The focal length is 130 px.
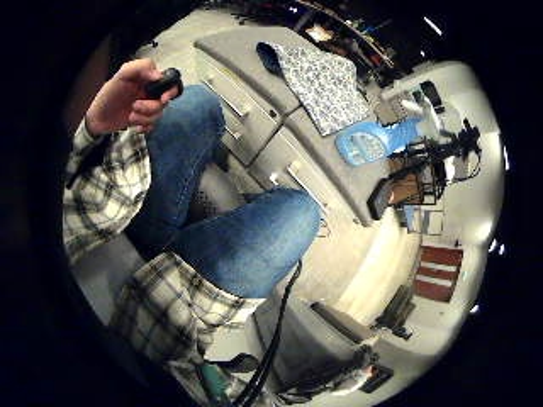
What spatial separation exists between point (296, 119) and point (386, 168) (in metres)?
0.374

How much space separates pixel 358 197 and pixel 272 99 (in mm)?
323

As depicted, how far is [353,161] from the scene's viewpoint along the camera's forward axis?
26.4 centimetres

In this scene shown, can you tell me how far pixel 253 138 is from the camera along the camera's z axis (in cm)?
36.7

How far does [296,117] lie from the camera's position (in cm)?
25.6

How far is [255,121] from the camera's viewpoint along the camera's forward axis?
31.7 centimetres

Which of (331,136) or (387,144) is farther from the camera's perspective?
(331,136)

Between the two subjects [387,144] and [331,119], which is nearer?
[387,144]

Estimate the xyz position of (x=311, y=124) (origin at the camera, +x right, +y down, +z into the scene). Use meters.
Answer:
(0.083, -0.165, 0.265)

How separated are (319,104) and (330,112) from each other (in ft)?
0.112

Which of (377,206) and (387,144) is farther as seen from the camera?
(377,206)

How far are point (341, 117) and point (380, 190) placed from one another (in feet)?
0.772

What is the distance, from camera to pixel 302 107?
0.257 metres

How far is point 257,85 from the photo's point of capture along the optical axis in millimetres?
233

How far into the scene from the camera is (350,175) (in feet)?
0.964

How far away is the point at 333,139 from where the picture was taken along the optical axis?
0.281m

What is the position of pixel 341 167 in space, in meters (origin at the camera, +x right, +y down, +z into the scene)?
(0.161, -0.071, 0.286)

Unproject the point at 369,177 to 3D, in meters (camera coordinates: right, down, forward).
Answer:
(0.274, -0.056, 0.320)

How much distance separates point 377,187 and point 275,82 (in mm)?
401

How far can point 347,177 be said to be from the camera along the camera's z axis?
0.290 m

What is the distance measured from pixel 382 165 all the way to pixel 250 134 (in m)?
0.456
